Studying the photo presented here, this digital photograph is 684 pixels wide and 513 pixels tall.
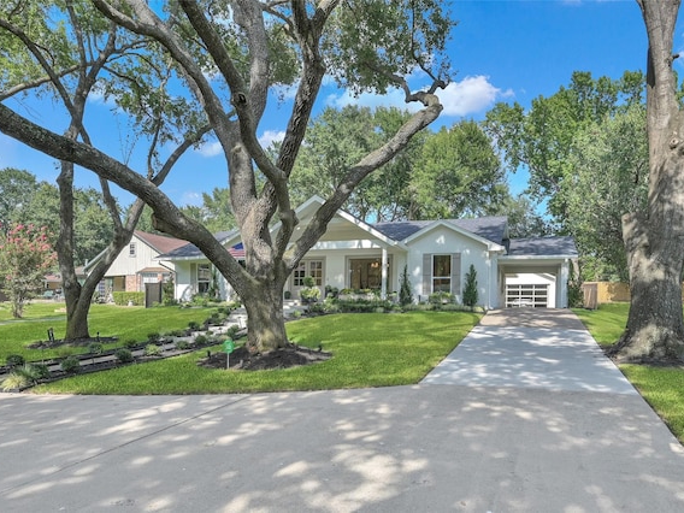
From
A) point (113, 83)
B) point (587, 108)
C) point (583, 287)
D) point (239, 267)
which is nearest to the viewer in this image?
point (239, 267)

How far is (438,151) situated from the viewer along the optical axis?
110 feet

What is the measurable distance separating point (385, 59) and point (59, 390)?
9442mm

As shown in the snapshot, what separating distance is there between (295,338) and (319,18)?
7.36 metres

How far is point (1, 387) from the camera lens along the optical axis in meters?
6.22

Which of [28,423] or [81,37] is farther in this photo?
[81,37]

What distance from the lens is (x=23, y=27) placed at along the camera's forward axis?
10.3 meters

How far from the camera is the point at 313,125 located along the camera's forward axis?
109 feet

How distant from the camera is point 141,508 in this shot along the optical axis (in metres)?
2.75

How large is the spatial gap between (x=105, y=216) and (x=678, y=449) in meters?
50.7

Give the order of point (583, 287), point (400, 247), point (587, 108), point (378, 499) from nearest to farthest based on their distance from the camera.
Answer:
point (378, 499) → point (400, 247) → point (583, 287) → point (587, 108)

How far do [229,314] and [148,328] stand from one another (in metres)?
2.77

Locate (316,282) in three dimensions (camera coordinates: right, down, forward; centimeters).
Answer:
(-125, 126, 2139)

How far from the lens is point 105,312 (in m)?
21.1

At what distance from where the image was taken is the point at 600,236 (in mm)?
22798

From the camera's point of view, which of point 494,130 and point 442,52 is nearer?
point 442,52

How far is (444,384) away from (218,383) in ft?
10.6

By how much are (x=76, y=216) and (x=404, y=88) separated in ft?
144

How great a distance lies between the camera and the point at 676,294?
797 cm

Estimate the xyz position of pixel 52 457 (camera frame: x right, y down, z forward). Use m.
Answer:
(-2.38, 1.65, 3.64)

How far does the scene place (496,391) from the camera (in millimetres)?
5738

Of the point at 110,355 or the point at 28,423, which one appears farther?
the point at 110,355

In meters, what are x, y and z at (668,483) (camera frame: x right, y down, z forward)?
(2.34, 1.63, 3.09)
